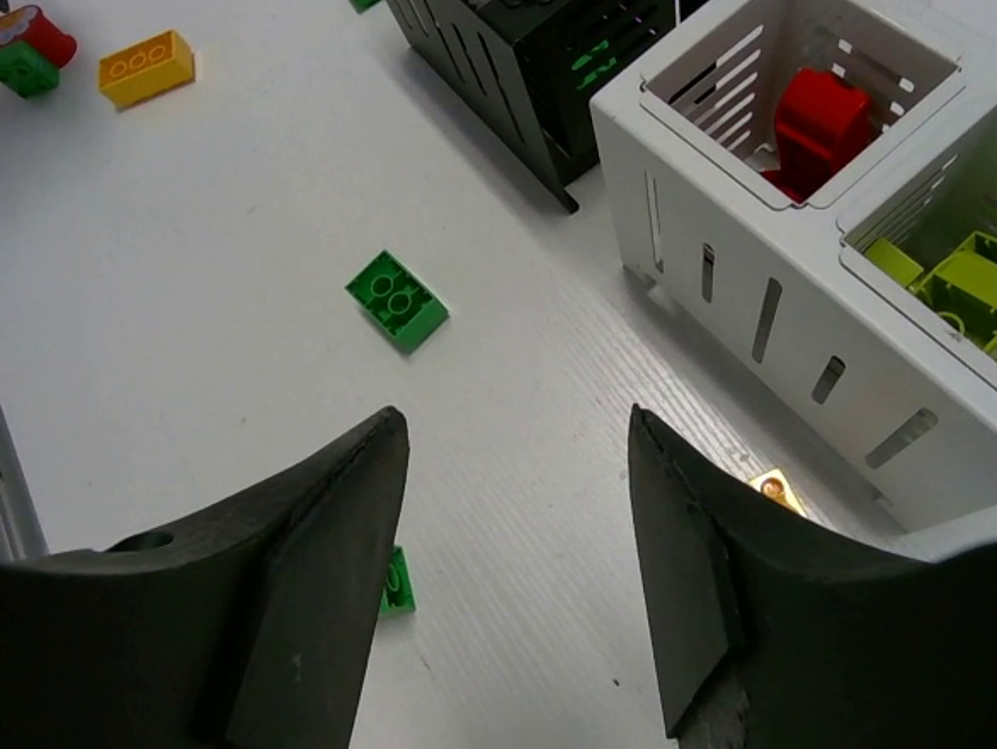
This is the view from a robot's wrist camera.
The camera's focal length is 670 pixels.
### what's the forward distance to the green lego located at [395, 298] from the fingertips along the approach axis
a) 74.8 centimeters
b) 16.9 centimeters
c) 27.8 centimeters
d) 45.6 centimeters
b

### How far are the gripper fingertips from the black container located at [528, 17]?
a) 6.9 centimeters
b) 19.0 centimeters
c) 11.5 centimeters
b

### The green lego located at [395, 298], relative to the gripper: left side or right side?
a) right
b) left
b

